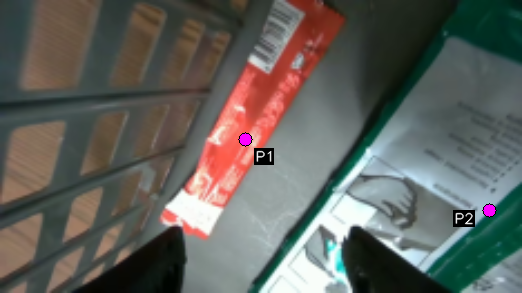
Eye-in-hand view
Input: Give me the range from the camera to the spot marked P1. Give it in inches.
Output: 5.6 inches.
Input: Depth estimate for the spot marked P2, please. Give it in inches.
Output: 4.7 inches.
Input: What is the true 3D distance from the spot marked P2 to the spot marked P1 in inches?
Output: 4.7 inches.
